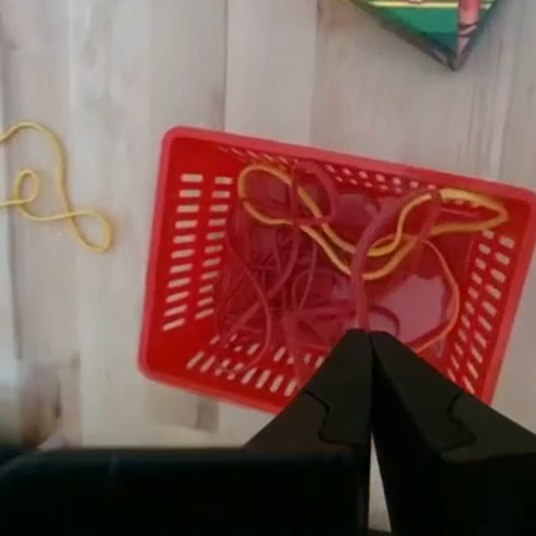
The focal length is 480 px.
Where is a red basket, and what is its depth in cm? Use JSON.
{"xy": [180, 255], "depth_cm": 22.3}
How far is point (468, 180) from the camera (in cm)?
17.6
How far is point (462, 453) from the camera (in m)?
0.057
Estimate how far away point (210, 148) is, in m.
0.208
